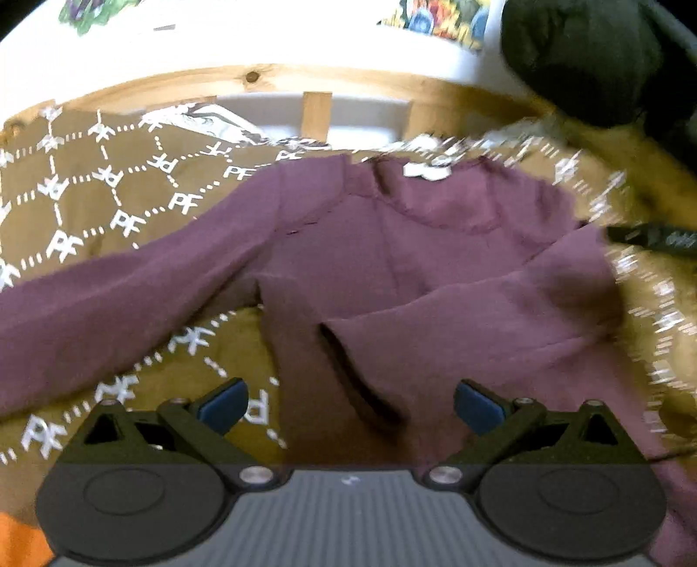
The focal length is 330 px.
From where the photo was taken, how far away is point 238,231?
0.276 m

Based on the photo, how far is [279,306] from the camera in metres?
0.233

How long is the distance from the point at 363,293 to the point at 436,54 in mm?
535

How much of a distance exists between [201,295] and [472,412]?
0.205 metres

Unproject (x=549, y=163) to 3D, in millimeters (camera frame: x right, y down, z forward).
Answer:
(280, -198, 364)

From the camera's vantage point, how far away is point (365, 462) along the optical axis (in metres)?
0.169

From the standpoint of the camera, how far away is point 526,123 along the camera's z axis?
449 millimetres

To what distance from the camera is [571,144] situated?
15.89 inches

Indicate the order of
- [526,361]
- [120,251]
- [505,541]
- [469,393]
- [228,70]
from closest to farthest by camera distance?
[505,541] → [469,393] → [526,361] → [120,251] → [228,70]

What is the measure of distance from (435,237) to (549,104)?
0.314 metres

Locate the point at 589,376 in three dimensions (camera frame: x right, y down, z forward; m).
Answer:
(0.205, 0.063, 0.218)

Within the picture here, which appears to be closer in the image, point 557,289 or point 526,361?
point 526,361

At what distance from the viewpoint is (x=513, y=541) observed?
1.45 inches

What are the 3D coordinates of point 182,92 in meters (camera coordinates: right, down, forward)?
(-0.261, -0.324, 0.368)

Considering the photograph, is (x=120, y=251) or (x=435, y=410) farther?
(x=120, y=251)

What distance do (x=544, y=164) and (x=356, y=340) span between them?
1.233ft

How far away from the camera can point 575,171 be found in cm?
35.9

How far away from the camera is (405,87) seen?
0.456m

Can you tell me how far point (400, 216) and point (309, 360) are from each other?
7.05 inches

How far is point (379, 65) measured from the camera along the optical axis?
44.6cm

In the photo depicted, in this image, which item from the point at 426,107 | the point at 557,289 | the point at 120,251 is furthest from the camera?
the point at 426,107

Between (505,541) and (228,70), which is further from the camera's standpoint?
(228,70)

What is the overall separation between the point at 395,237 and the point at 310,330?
13.2cm
